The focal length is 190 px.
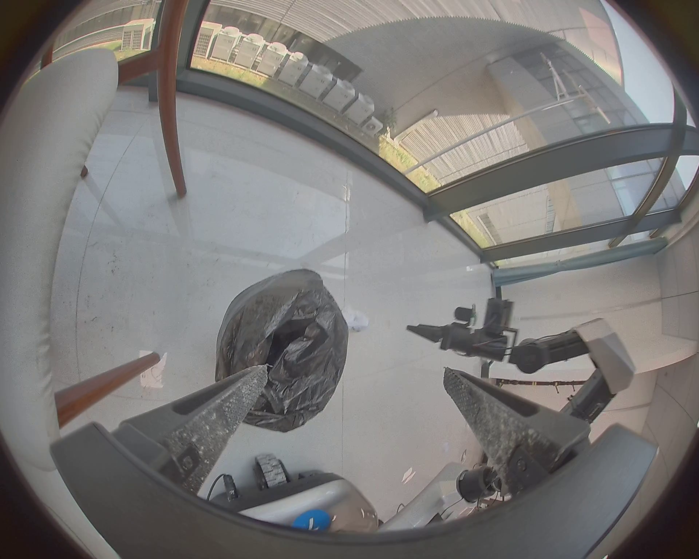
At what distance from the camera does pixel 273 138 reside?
546 mm

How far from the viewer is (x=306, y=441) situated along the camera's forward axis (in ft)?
1.620

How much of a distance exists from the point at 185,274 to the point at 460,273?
1736 mm

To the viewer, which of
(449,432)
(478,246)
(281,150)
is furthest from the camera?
(478,246)

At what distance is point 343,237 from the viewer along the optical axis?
697 mm

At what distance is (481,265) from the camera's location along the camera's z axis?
207.2cm

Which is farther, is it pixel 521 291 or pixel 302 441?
pixel 521 291

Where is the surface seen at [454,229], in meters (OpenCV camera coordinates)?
(0.880, -0.413, 1.422)

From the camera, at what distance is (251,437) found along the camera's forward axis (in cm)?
39.7

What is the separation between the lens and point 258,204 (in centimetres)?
50.7

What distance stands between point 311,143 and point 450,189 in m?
0.840

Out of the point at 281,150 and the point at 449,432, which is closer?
the point at 281,150

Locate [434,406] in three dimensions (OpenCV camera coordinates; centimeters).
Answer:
(54.8, 81.7, 101.2)

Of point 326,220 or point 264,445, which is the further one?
point 326,220

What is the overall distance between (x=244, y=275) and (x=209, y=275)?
9.1 centimetres

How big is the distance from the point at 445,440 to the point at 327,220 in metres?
1.791

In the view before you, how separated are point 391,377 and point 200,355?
2.425 ft

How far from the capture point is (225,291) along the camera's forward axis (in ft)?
1.424

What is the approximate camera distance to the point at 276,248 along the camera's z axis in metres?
0.534

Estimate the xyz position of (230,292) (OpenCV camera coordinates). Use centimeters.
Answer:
(-30.8, 3.3, 44.1)

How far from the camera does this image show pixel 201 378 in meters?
0.361

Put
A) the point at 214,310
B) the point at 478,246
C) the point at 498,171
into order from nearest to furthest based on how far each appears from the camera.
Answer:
the point at 214,310, the point at 498,171, the point at 478,246

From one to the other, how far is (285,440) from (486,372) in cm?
227.9
